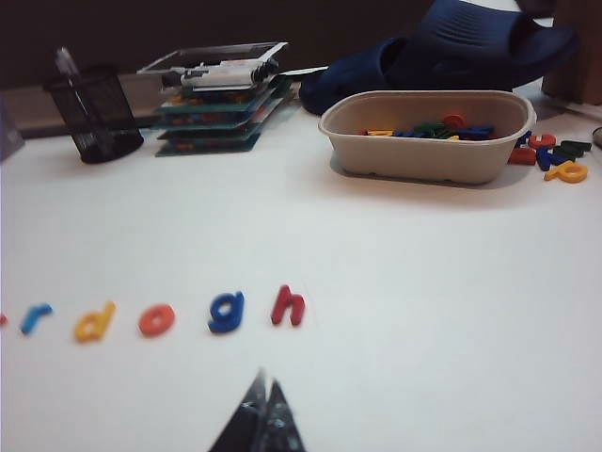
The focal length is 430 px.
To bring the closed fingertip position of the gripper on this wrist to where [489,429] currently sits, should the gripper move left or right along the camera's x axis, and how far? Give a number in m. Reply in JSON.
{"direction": "right", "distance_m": 0.097}

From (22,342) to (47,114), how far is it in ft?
1.868

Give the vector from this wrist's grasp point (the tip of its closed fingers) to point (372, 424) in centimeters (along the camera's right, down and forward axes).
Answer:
(4.2, 6.5, 12.4)

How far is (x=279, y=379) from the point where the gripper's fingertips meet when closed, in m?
0.164

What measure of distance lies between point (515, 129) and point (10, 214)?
53.3cm

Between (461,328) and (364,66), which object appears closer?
(461,328)

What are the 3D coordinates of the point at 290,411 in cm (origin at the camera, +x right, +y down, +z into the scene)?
(-0.9, 10.1, 23.2)

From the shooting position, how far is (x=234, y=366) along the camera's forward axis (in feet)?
0.862

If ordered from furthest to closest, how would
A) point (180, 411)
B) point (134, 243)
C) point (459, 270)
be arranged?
point (134, 243), point (459, 270), point (180, 411)

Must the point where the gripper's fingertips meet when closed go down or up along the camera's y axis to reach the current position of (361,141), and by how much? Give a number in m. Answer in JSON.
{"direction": "up", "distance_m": 0.112}

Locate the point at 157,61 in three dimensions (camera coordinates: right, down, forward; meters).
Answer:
(-0.198, -0.217, 0.573)

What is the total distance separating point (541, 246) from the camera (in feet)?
1.004

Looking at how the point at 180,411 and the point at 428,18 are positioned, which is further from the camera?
the point at 428,18

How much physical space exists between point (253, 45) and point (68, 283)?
0.385 m

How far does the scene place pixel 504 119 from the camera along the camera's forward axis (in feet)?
1.348

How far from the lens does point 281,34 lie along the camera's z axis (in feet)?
2.139

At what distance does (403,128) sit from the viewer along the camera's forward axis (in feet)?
1.538

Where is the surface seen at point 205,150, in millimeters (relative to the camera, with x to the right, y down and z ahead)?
(-127, -94, 538)

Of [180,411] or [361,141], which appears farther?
[361,141]

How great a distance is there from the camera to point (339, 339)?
0.267 m

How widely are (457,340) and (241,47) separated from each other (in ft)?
1.597

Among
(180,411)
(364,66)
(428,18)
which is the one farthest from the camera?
(364,66)

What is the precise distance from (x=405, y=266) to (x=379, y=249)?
2.8 centimetres

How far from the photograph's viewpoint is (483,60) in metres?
0.427

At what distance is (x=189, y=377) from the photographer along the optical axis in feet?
0.860

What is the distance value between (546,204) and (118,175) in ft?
1.491

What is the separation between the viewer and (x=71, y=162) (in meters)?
0.574
